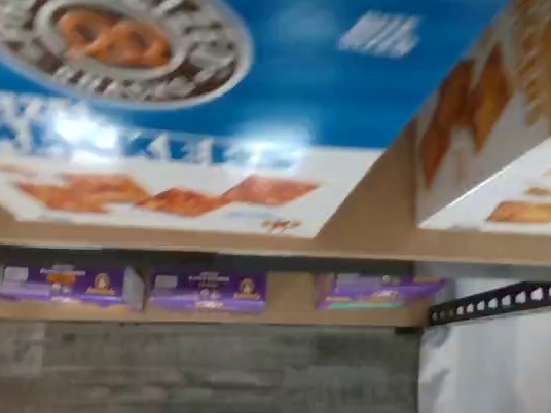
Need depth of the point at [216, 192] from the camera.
Roughly 8.9in
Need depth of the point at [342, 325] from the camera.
Roughly 38.3in
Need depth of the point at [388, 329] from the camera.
Roughly 40.2in
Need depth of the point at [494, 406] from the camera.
Roughly 36.3in
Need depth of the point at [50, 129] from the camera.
Roughly 7.0in
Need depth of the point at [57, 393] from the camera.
Roughly 37.8in
